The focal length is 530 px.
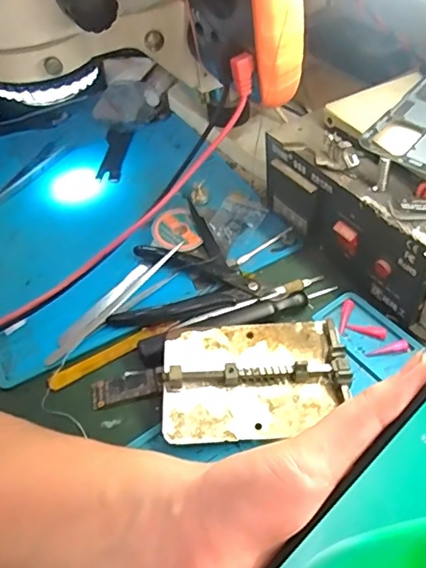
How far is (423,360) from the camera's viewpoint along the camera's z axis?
200mm

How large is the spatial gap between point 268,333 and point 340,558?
17.8 centimetres

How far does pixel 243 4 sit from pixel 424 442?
242 mm

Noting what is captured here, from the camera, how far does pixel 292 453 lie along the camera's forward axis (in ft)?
0.68

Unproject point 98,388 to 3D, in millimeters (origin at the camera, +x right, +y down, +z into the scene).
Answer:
(-75, 69, 360)

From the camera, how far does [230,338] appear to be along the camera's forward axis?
362mm

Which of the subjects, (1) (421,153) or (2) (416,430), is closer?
(2) (416,430)

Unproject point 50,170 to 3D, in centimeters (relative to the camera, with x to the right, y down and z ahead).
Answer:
(-16.2, -11.4, 53.7)

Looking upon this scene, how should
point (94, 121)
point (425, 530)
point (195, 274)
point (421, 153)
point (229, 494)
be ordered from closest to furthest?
point (425, 530) < point (229, 494) < point (421, 153) < point (195, 274) < point (94, 121)

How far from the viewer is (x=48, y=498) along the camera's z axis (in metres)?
0.25

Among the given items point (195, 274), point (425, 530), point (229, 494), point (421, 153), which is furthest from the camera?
point (195, 274)

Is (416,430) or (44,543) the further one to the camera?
(44,543)

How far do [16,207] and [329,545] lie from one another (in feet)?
1.34

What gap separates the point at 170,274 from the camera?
42.0 cm

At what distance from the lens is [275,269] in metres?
0.42

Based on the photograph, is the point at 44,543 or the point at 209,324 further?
the point at 209,324

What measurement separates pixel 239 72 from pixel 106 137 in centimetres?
29.3

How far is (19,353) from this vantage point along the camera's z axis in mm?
388

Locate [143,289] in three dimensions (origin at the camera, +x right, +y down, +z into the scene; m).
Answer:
(-0.053, 0.004, 0.413)

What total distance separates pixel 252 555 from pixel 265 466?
3.7cm

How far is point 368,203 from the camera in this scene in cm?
33.4

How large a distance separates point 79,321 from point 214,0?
24.0 cm

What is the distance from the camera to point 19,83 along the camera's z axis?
0.39m
